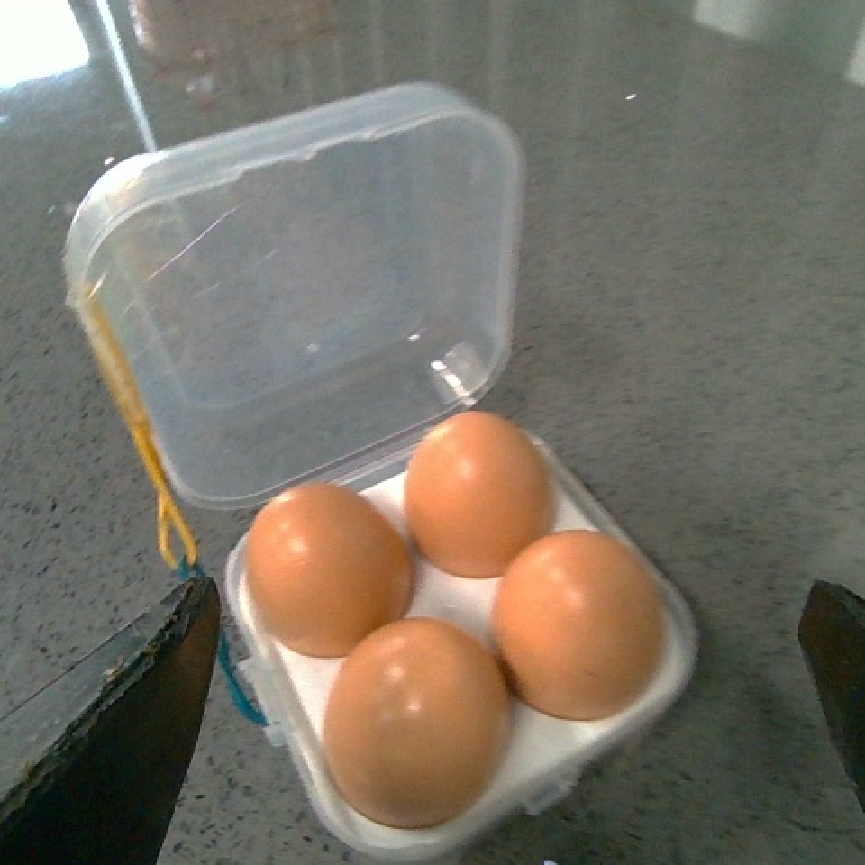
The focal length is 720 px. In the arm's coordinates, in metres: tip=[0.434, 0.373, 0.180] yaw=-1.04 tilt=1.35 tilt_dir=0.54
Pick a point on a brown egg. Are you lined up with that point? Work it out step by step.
Brown egg: pixel (413, 718)
Where the gripper would land if lowered straight down: (498, 818)
Error right in the image: about -0.017 m
Error up in the image: about 0.011 m
Image right, in the arm's axes = (cos(yaw), sin(yaw)) = (cos(-1.04), sin(-1.04)) = (0.506, -0.862)
Image up, in the arm's axes = (-sin(yaw), cos(yaw)) = (0.862, 0.506)
Move = error right * image right + error up * image up = -0.017 * (0.506, -0.862) + 0.011 * (0.862, 0.506) = (0.001, 0.020) m
Target = tip + move = (0.434, 0.373) + (0.001, 0.020) = (0.435, 0.393) m
Length of the move = sqrt(0.001^2 + 0.020^2) = 0.02002 m
Lined up (within 0.02 m)? 0.02002 >= 0.02, so no
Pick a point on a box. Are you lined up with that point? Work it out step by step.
Box: pixel (665, 667)
Where the gripper would land if lowered straight down: (498, 818)
Error right in the image: about 0.043 m
Error up in the image: about 0.033 m
Image right, in the arm's axes = (cos(yaw), sin(yaw)) = (cos(-1.04), sin(-1.04)) = (0.506, -0.862)
Image up, in the arm's axes = (-sin(yaw), cos(yaw)) = (0.862, 0.506)
Move = error right * image right + error up * image up = 0.043 * (0.506, -0.862) + 0.033 * (0.862, 0.506) = (0.050, -0.020) m
Target = tip + move = (0.434, 0.373) + (0.050, -0.020) = (0.484, 0.353) m
Length of the move = sqrt(0.050^2 + (-0.020)^2) = 0.054 m
Lined up (within 0.02 m)? 0.054 >= 0.02, so no
